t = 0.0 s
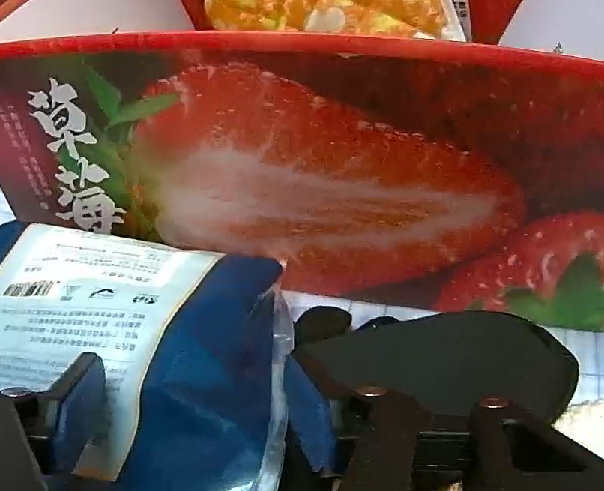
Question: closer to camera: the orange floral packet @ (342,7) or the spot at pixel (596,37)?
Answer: The spot at pixel (596,37).

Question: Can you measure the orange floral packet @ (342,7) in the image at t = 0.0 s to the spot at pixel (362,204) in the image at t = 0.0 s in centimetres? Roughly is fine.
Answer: Around 20 cm.

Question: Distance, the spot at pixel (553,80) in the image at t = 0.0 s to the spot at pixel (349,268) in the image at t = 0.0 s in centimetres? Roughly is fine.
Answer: Around 12 cm.

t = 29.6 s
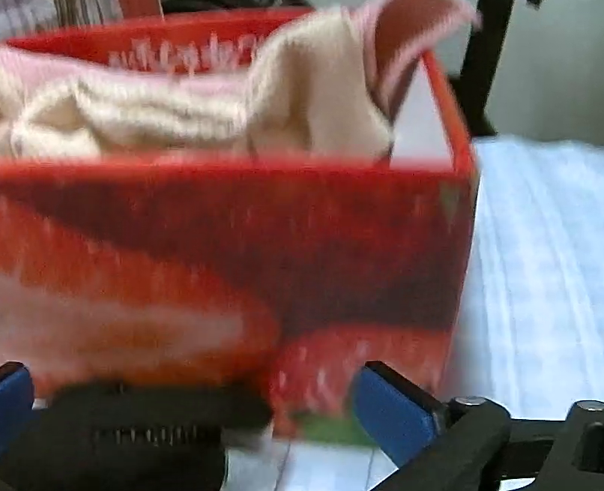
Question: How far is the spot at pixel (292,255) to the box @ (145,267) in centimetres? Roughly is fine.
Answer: Around 5 cm.

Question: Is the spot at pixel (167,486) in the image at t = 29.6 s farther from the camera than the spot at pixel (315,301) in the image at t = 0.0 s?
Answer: No.

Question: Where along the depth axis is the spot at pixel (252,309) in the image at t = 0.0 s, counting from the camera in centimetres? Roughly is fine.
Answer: Around 17 cm.

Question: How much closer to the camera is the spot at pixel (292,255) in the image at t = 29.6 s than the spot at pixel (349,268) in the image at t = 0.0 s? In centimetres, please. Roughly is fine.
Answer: 7 cm.

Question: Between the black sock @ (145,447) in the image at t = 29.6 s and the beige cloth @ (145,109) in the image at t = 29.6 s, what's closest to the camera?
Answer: The black sock.

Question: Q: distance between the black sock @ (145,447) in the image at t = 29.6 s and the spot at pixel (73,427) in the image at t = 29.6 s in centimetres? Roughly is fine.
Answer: Around 3 cm.

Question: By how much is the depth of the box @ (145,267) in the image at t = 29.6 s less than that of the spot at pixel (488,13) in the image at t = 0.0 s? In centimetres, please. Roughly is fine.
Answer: 17 cm.

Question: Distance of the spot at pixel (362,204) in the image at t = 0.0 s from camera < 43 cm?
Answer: Yes.

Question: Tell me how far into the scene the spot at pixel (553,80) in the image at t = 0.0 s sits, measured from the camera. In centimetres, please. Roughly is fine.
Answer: Around 16 cm.

